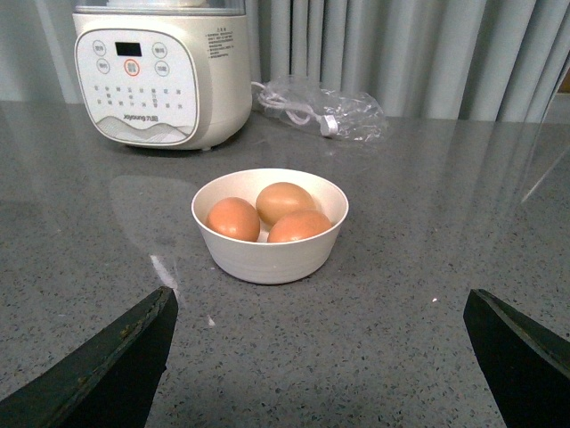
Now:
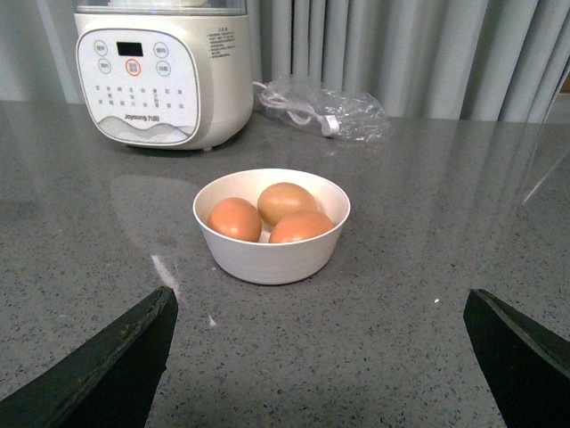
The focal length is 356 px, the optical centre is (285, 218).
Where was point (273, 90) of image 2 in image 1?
[272, 90]
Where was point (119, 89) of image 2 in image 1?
[118, 89]
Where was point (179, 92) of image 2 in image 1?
[178, 92]
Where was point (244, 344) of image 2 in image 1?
[242, 343]
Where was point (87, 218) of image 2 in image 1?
[86, 217]
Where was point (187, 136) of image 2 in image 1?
[186, 136]
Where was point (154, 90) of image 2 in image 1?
[153, 90]
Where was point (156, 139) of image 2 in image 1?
[154, 139]
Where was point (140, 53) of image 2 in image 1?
[138, 54]
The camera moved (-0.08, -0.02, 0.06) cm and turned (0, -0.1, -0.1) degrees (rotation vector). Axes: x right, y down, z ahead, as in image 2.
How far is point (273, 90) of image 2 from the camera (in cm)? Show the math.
Same point in image 1: (272, 90)
Lens distortion: small
Without the rotation = (272, 90) rotated by (0, 0.1, 0.1) degrees = (273, 90)
Shift in x = 273 - 273 = 0 px, too small to triangulate
Estimated depth ~ 63.9 cm
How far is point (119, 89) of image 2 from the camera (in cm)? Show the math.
Same point in image 1: (118, 89)
Lens distortion: small
Without the rotation = (118, 89) rotated by (0, 0.1, 0.1) degrees = (119, 89)
Shift in x = 119 - 119 = 0 px, too small to triangulate
Estimated depth ~ 41.8 cm
